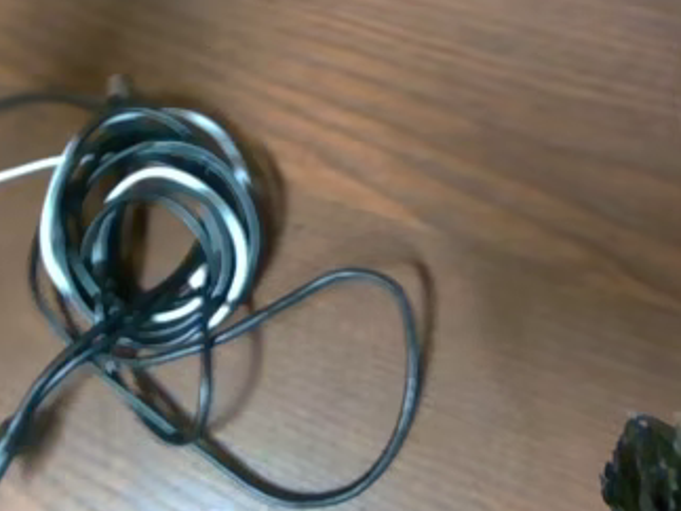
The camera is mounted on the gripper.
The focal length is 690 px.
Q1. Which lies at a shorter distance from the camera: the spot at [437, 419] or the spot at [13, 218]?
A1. Out of the spot at [437, 419] and the spot at [13, 218], closest to the camera is the spot at [437, 419].

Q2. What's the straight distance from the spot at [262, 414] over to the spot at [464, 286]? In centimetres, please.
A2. From the spot at [262, 414] to the spot at [464, 286] it is 10.1 cm.

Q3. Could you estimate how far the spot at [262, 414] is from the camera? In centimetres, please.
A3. From where the picture was taken, the spot at [262, 414] is about 28.9 cm away.

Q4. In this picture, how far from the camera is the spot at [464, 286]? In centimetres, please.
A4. As far as I can tell, the spot at [464, 286] is 29.4 cm from the camera.

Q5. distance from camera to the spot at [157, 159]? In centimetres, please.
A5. The distance from the camera to the spot at [157, 159] is 29.7 cm.

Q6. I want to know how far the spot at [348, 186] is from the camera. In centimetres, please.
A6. The distance from the camera to the spot at [348, 186] comes out to 31.2 cm.

